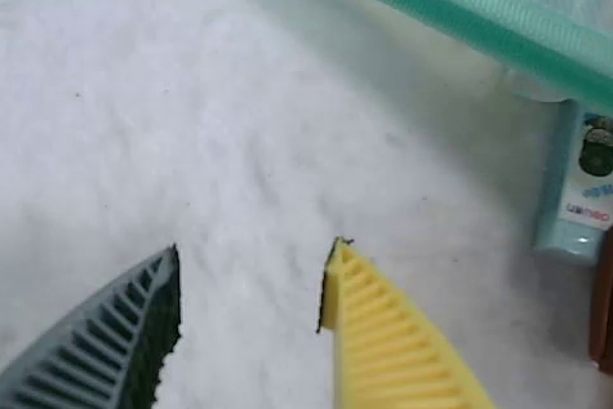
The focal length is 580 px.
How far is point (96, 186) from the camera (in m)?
0.19
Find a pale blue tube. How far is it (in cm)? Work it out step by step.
Position in the image: (586, 181)
Endpoints: (569, 253), (597, 114)
Span in the image = √((597 - 569)² + (253 - 114)²) = 142 px
True span ≈ 4.3 cm
Distance = focal length · true span / span in the image = 580 · 4.3 / 142 = 17.6 cm
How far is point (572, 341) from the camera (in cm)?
17.1
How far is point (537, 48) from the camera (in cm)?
16.1
